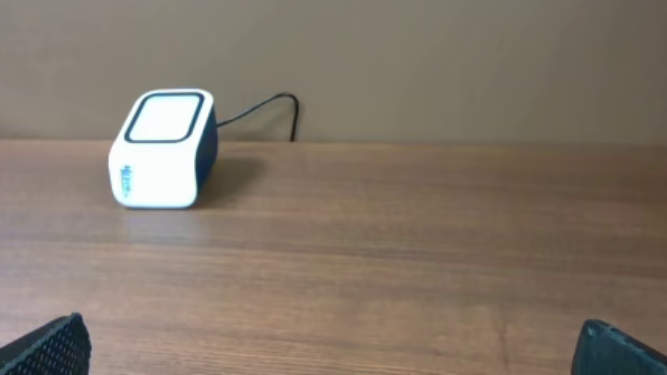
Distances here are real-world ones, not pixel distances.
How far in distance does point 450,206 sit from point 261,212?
0.600 feet

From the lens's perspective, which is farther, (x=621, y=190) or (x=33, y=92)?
(x=33, y=92)

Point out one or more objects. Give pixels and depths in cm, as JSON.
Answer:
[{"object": "scanner", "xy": [167, 148], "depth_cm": 49.2}]

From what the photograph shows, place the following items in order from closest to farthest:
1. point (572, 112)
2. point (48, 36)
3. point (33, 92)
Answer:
1. point (572, 112)
2. point (48, 36)
3. point (33, 92)

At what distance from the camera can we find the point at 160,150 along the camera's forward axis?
49.0cm

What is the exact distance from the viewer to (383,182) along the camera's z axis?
1.761 feet

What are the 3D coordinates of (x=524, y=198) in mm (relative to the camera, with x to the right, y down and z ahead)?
(187, 10, 496)

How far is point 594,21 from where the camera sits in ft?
1.731

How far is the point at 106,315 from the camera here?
1.237 ft

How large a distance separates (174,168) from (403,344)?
27.5 cm

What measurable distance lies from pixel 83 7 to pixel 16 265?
0.329 metres

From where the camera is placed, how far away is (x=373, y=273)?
1.337 ft

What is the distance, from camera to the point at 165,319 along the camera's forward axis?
1.218 ft

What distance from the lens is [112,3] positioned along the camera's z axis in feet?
1.933

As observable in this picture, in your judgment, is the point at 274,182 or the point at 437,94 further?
the point at 437,94

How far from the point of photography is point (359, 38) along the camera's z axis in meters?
0.571

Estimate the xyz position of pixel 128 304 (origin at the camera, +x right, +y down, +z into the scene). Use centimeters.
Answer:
(-15.6, 8.8, 38.8)

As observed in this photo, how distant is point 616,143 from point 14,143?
2.545 feet
